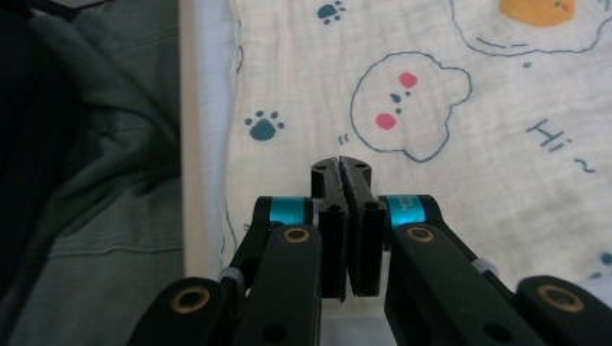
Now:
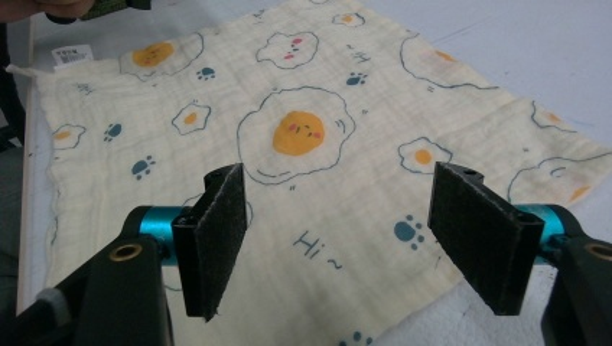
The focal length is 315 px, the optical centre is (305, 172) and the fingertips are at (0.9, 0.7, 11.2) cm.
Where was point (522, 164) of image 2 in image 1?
out of view
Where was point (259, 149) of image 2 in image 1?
[478, 14]
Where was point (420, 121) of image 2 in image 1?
out of view
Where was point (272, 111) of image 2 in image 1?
out of view
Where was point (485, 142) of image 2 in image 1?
out of view
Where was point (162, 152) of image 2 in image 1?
[353, 0]
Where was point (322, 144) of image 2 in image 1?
[573, 20]
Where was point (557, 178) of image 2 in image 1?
out of view
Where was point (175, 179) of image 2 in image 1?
[370, 31]
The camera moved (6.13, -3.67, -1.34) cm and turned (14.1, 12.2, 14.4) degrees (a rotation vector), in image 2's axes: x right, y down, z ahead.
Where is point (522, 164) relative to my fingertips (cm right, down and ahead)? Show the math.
Same point in image 1: out of view, so can't triangulate
Estimated depth ≈ 16.7 cm
Right of the camera ≈ 11.7 cm
Down from the camera ≈ -0.4 cm
Offset = (right, down, depth) - fingertips = (11.7, -0.4, 16.7) - (0.9, 0.7, 11.2) = (10.8, -1.1, 5.5) cm
Between the fingers? no
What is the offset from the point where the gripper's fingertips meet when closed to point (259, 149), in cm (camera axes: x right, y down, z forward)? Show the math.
Same point in image 1: (478, 14)
Lens distortion: small
With the camera's turn undone = (478, 14) rotated by (-14.1, -12.2, -14.4) degrees = (360, 86)
Parallax in x = 360 - 259 = 101 px
Pixels from centre = 360 - 305 = 55 px
Depth = (focal length * move right - pixels from centre * move ahead) / parallax = (315 * 6.13 - 55 * (-1.34)) / 101 = (1930.95 - (-73.7)) / 101 = 2004.65 / 101 = 19.8 cm
Right of the camera = (x - centre x) * depth / focal length = (259 - 305) * 19.8 / 315 = -2.9 cm
Down from the camera = (y - centre y) * depth / focal length = (149 - 172) * 19.8 / 315 = -1.4 cm
Offset = (right, down, depth) - fingertips = (-2.9, -1.4, 19.8) - (0.9, 0.7, 11.2) = (-3.8, -2.1, 8.6) cm
Between the fingers? no
